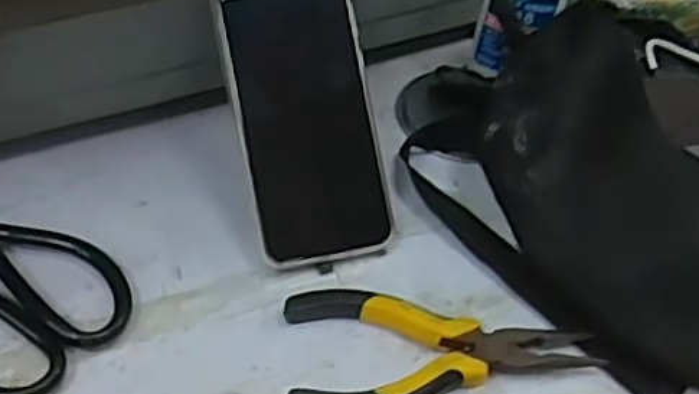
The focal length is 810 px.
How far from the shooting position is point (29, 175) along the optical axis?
44.9 cm

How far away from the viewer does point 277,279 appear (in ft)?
1.422

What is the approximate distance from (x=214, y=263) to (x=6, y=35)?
160 mm

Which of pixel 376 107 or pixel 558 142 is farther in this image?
pixel 376 107

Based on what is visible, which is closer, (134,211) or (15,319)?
(15,319)

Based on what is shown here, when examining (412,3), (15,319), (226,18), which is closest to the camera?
(15,319)

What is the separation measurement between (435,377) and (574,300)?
0.292 ft

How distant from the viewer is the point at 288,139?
17.49 inches

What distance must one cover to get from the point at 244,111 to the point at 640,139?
20.8 cm

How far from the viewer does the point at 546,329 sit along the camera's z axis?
0.427 metres

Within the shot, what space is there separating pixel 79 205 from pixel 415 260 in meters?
0.190

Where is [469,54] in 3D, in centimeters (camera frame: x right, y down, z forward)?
(7.8, -9.4, 56.6)

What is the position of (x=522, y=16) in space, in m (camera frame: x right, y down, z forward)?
(0.105, -0.110, 0.528)

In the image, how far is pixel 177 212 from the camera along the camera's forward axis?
45.1 centimetres

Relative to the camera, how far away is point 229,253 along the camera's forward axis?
439 millimetres

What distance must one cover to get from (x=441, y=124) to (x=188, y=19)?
0.554ft

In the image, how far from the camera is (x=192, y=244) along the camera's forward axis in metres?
0.440

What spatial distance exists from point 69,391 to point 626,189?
0.967 feet

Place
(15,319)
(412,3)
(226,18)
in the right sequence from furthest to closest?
(412,3) → (226,18) → (15,319)

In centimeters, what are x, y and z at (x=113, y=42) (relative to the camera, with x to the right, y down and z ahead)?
(-12.8, -8.2, 43.4)

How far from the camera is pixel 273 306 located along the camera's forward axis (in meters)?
0.421

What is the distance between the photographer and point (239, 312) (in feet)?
1.369

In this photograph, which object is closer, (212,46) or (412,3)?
(212,46)
